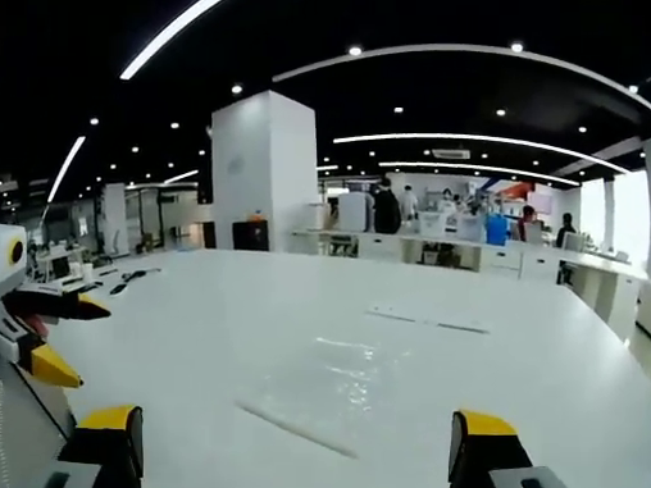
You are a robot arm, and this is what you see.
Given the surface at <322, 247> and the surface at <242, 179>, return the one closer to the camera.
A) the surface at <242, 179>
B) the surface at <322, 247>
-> A
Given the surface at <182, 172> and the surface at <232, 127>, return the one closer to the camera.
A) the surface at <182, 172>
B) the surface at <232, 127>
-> B
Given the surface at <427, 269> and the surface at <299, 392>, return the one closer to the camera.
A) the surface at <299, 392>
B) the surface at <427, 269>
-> A
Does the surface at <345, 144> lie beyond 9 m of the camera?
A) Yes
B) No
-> B
